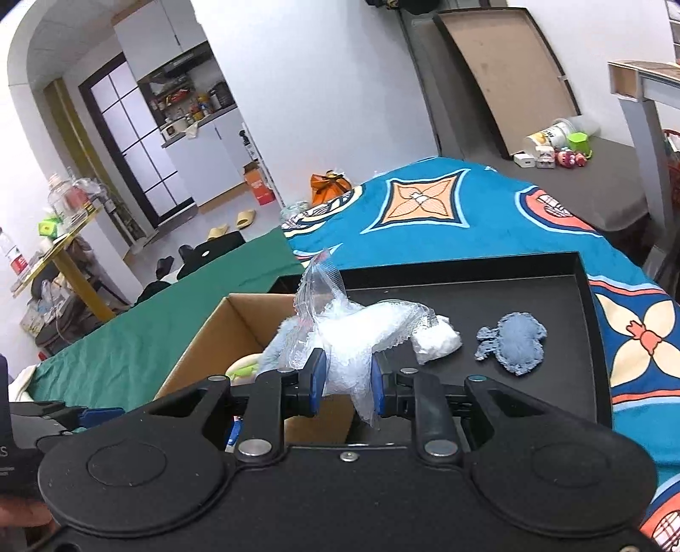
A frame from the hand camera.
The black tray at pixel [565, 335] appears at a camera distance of 25.6 centimetres.
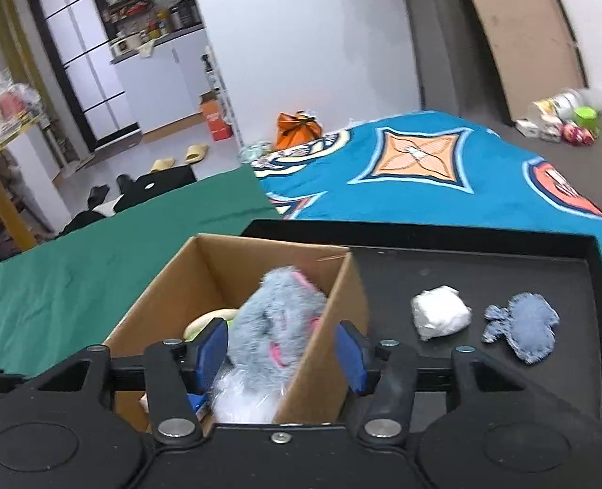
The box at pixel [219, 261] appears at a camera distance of 32.2 centimetres.
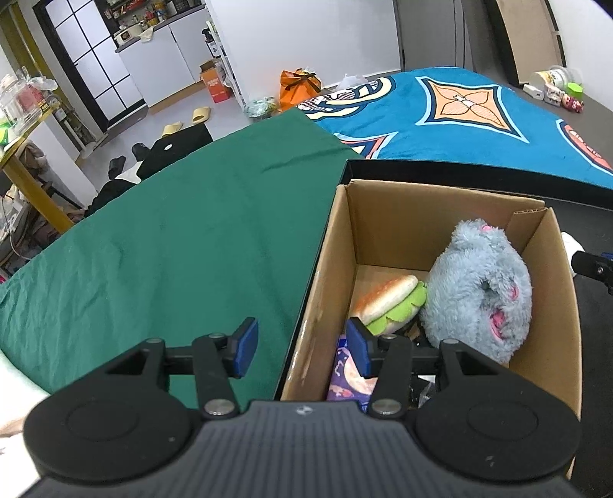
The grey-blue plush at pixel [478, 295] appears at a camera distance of 14.8 centimetres.
